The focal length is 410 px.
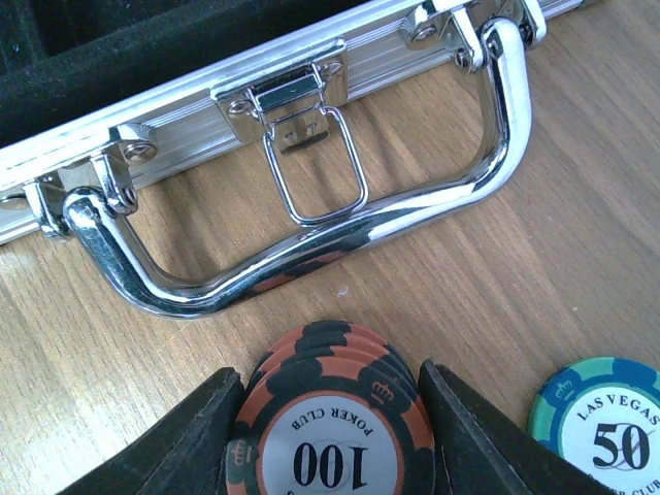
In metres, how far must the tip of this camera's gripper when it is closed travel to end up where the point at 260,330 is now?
0.024

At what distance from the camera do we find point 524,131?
9.2 cm

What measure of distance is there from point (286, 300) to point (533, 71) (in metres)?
0.093

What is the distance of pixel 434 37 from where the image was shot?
8.8 centimetres

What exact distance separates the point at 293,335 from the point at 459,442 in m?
0.042

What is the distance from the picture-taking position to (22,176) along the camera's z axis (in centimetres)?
8.0

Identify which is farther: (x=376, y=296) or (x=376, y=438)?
(x=376, y=296)

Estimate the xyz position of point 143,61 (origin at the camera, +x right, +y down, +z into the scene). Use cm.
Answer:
(-3.6, -3.6, 7.6)

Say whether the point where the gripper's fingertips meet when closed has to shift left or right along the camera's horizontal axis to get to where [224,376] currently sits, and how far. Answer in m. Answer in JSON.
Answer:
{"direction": "left", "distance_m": 0.023}

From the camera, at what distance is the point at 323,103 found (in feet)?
0.287

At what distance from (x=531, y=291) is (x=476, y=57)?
0.189ft

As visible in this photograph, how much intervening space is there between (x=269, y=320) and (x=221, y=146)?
0.047 m

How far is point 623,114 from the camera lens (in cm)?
10.9

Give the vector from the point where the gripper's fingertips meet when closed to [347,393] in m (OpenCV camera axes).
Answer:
(0.002, -0.005, -0.017)

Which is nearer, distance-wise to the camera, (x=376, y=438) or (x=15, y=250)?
(x=376, y=438)

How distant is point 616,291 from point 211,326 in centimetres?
10.3

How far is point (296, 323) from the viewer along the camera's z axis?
103 millimetres

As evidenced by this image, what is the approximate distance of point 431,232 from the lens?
10.6cm

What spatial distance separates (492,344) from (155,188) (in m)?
0.098

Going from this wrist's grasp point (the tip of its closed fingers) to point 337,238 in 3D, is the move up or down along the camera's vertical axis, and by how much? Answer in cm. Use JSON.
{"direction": "up", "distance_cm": 3.5}

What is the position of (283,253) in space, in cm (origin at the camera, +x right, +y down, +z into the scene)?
(-1.1, 0.1, 9.5)

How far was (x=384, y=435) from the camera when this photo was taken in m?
0.077

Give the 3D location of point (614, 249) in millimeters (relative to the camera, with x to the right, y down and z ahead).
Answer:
(73, 0, 103)

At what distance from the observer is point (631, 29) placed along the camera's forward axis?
0.369ft
